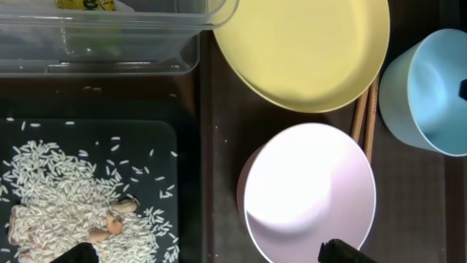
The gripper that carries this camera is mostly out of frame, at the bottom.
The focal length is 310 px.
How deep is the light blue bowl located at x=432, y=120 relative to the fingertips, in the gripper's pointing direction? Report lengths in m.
0.238 m

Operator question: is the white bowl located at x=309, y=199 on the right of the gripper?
yes

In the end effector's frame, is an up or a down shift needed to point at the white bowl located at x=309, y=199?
down

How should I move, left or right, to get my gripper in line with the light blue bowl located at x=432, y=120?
right

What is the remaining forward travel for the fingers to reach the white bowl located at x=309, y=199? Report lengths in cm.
16.9 cm

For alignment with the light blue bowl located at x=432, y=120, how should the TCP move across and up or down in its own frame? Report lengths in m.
right by 0.241 m, down by 0.046 m

